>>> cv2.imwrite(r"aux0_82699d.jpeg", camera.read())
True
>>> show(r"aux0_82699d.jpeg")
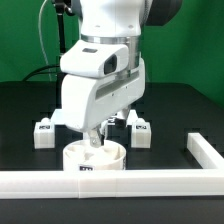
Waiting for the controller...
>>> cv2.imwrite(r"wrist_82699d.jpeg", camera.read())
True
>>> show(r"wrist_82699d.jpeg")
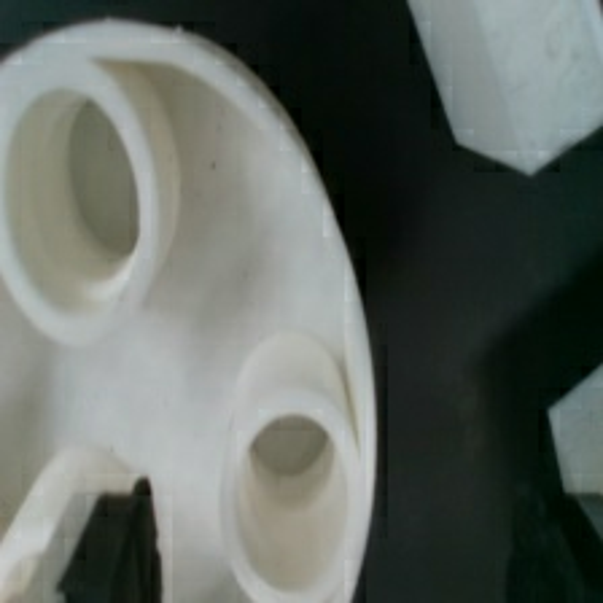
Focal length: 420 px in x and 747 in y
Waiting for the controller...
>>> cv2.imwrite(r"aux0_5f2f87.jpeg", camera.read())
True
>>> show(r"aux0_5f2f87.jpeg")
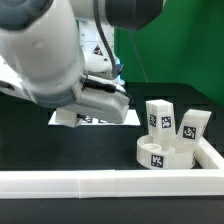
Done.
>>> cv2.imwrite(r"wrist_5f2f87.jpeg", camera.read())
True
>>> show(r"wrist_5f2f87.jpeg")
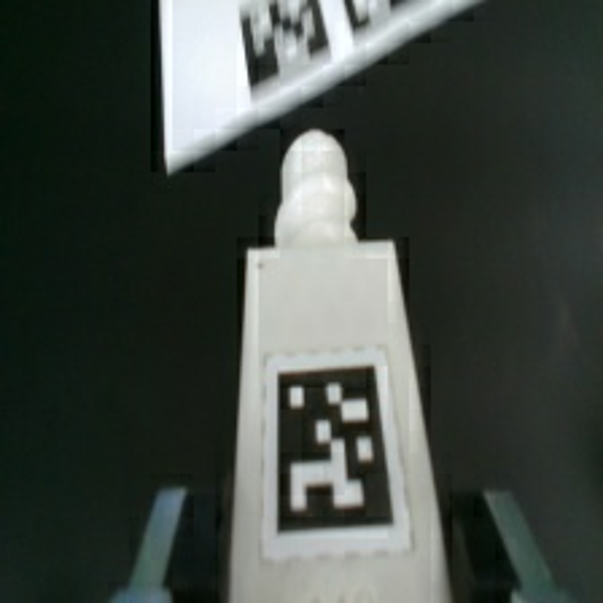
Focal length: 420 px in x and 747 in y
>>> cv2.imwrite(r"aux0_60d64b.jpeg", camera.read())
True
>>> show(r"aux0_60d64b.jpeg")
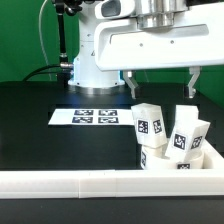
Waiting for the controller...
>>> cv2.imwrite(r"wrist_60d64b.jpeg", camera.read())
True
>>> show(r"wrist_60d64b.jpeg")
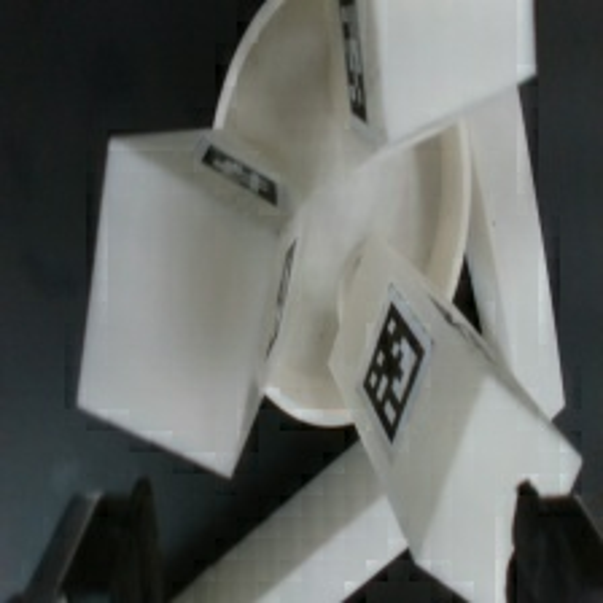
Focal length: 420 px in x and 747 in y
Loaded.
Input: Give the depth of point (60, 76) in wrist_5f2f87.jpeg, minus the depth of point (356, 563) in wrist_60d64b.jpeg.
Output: 11.6 cm
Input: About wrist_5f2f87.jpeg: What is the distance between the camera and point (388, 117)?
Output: approx. 22.5 cm
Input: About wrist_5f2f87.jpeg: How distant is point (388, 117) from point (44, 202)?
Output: approx. 21.0 cm
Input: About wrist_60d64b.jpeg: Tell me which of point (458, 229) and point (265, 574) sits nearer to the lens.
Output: point (458, 229)
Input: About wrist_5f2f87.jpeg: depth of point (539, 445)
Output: approx. 15.6 cm
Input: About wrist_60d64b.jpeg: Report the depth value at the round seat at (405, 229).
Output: approx. 18.4 cm
